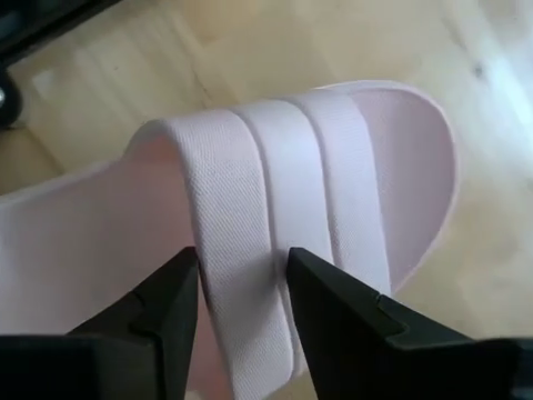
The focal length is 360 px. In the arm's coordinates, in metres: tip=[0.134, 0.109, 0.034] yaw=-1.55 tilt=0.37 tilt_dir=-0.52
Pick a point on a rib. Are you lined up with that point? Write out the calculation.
Rib: pixel (238, 256)
Spot straight below the gripper: (251, 265)
Gap right in the image ≈ -0.006 m
Gap up in the image ≈ 0.004 m
Image right, in the arm's axes = (cos(yaw), sin(yaw)) = (cos(-1.55), sin(-1.55)) = (0.021, -1.000)
Image up, in the arm's axes = (-sin(yaw), cos(yaw)) = (1.000, 0.021)
Move = gap right * image right + gap up * image up = -0.006 * (0.021, -1.000) + 0.004 * (1.000, 0.021) = (0.004, 0.006) m
New position = tip + move = (0.134, 0.109) + (0.004, 0.006) = (0.138, 0.115) m
Distance to move = sqrt(0.004^2 + 0.006^2) = 0.007 m
Lined up (within 0.02 m)? 0.007 < 0.02, so yes
